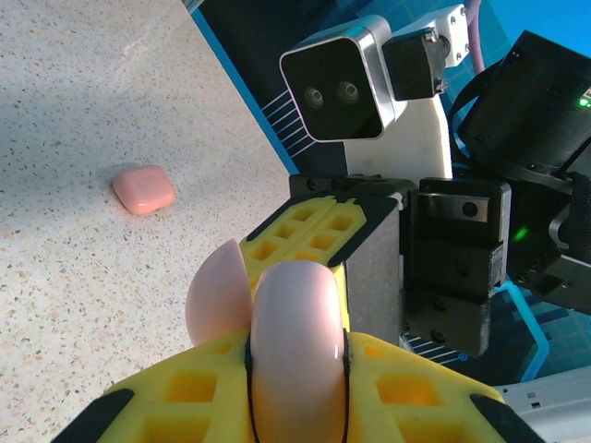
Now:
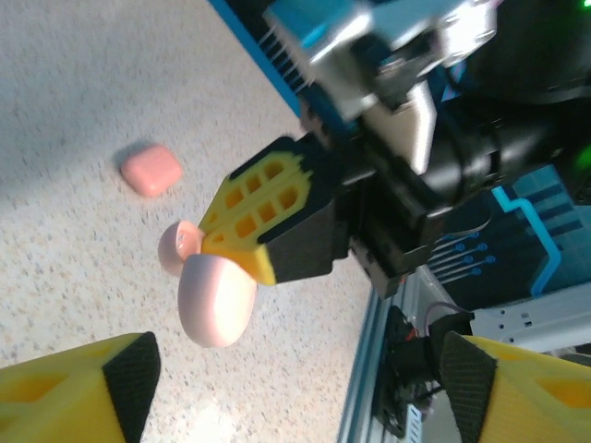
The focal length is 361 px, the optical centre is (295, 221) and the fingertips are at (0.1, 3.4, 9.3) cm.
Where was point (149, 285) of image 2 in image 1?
[117, 306]
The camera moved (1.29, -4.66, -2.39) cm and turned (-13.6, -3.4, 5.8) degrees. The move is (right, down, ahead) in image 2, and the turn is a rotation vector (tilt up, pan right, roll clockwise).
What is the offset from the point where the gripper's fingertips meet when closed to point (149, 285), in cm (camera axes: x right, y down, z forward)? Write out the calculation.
Same point in image 1: (117, 306)
Lens distortion: small
With the camera's turn undone = (117, 306) rotated by (13.6, 3.4, -5.8) degrees = (153, 233)
Parallax in y = 233 − 285 = -52 px
Pixels from centre = 233 − 221 = 12 px
Depth = (focal length × move down − pixels from centre × move ahead) ÷ parallax = (361 × (-4.66) − 12 × (-2.39)) ÷ (-52) = (-1682.26 − (-28.68)) ÷ (-52) = -1653.58 ÷ (-52) = 31.8 cm
Right of the camera = (x − centre x) × depth ÷ focal length = (149 − 295) × 31.8 ÷ 361 = -12.9 cm
Down from the camera = (y − centre y) × depth ÷ focal length = (285 − 221) × 31.8 ÷ 361 = 5.6 cm
From the fingertips = (right, down, depth) − fingertips = (-12.9, 5.6, 31.8) − (0.1, 3.4, 9.3) = (-13.0, 2.2, 22.5) cm
Would the fingertips close on that exact spot? no
